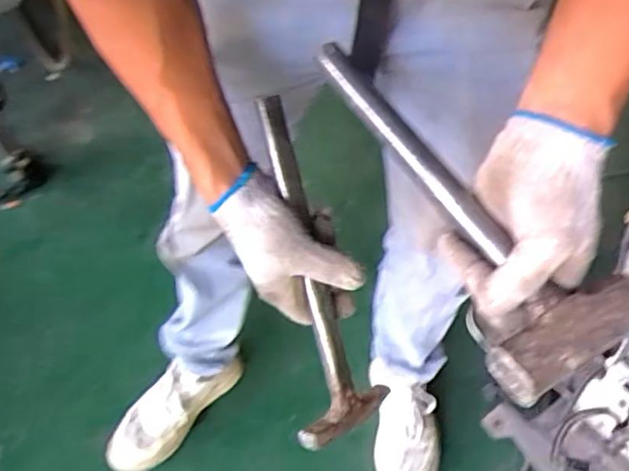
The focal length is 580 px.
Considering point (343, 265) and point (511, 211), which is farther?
point (343, 265)

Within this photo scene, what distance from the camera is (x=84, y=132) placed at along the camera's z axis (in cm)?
145.5

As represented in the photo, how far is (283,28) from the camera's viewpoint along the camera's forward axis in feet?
1.815

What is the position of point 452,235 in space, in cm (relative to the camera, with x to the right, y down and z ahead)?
(9.9, 0.0, 41.5)

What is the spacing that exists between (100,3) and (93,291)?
1014mm

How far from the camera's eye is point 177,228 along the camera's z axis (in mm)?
755

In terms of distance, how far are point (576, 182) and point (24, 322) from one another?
1.001m

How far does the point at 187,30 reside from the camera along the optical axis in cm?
46.1

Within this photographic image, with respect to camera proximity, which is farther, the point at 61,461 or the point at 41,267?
the point at 41,267

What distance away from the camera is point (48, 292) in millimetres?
1187

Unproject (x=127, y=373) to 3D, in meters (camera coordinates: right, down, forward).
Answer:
(-0.425, 0.314, 1.332)

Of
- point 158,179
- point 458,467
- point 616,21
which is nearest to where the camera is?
point 616,21

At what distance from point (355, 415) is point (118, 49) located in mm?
367

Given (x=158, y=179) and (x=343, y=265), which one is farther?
(x=158, y=179)

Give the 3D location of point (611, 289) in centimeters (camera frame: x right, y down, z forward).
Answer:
(19.5, 3.6, 37.8)

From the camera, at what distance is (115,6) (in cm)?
43.7

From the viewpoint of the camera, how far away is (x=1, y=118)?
1.351 meters

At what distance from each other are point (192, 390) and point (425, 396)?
0.388m

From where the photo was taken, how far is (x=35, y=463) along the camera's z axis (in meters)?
1.023

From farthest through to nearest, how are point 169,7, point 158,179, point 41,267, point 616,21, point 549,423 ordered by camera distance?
1. point 158,179
2. point 41,267
3. point 549,423
4. point 169,7
5. point 616,21

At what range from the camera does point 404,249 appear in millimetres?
788

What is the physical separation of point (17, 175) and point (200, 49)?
108.6cm

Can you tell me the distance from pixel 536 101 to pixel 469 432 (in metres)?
0.812
